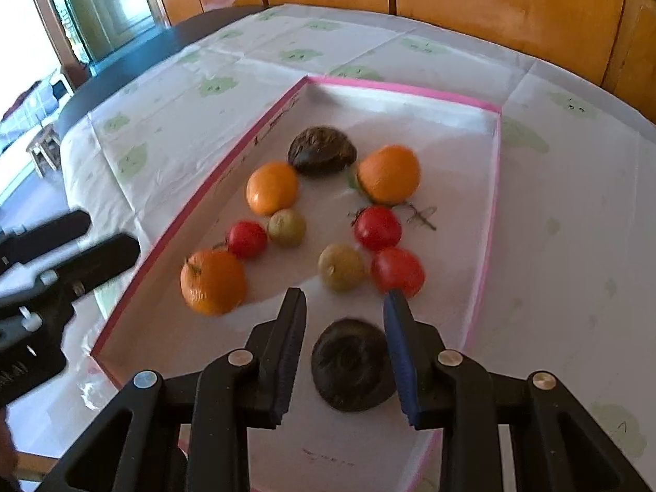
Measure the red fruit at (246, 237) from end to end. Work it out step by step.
Real size ≈ 2.4 cm
Opposite edges: (246, 220), (246, 258)
Size in the image = 258 − 220 = 38 px
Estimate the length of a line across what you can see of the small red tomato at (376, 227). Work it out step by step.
Real size ≈ 2.7 cm
Opposite edges: (354, 233), (399, 222)
Size in the image = √((399 − 354)² + (233 − 222)²) = 46 px
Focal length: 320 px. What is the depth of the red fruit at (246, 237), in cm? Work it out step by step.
Depth = focal length × real size ÷ size in the image = 320 × 2.4 ÷ 38 = 20.2 cm
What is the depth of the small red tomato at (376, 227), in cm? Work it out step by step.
Depth = focal length × real size ÷ size in the image = 320 × 2.7 ÷ 46 = 18.8 cm
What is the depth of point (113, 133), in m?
0.357
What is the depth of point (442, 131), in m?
0.265
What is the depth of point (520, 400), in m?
0.062
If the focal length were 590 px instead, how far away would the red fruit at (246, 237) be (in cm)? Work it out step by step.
Depth = focal length × real size ÷ size in the image = 590 × 2.4 ÷ 38 = 37.3 cm
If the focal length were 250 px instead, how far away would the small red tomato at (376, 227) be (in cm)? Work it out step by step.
Depth = focal length × real size ÷ size in the image = 250 × 2.7 ÷ 46 = 14.7 cm
